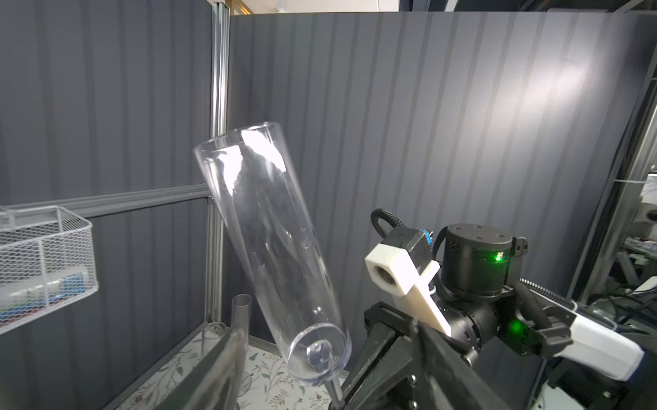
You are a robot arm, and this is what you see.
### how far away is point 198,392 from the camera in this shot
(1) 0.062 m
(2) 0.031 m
(1)

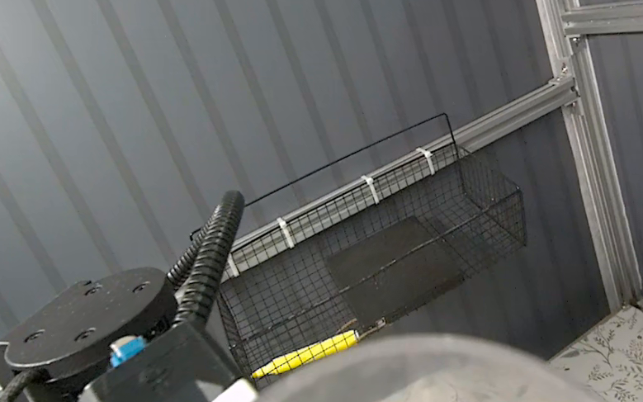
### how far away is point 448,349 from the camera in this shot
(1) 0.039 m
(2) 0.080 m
(2)

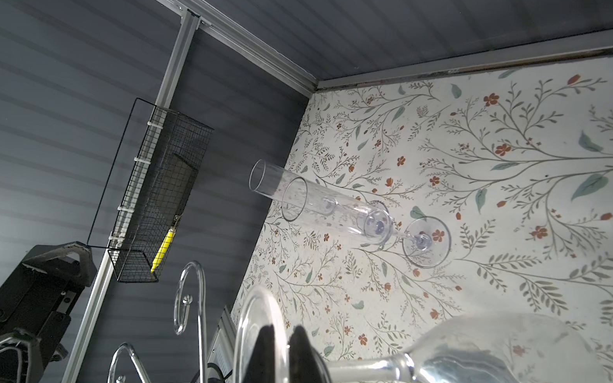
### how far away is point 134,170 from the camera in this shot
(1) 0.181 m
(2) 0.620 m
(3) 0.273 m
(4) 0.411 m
(2)

